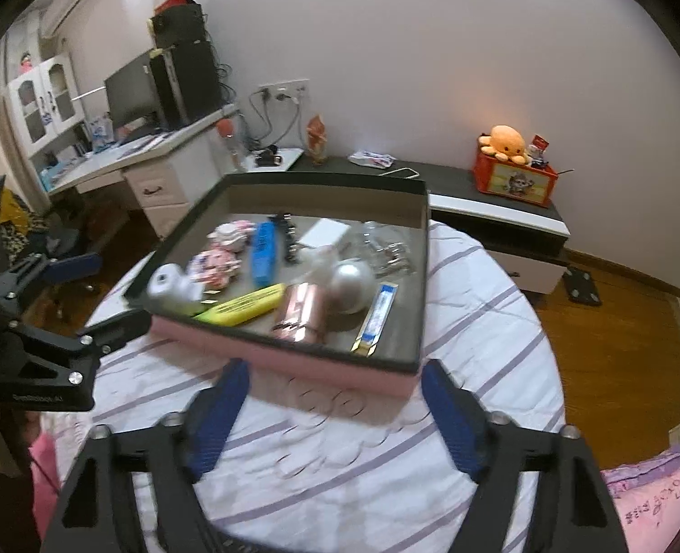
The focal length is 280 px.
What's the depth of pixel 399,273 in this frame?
~0.285m
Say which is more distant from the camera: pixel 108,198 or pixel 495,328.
pixel 108,198
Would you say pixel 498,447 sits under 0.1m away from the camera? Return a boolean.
true
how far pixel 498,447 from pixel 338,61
~1.260m
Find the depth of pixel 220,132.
~0.939m
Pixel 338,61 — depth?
~0.903m
